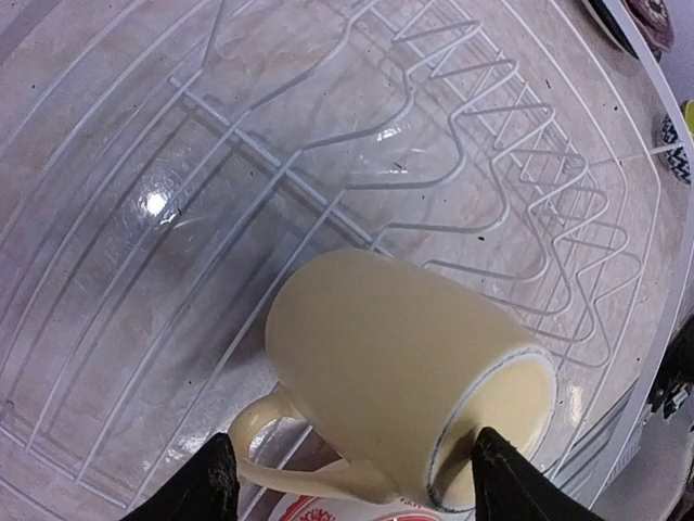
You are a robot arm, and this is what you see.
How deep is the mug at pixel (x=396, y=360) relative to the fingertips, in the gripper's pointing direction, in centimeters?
1.7 cm
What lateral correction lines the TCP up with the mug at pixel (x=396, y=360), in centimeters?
1.2 cm right
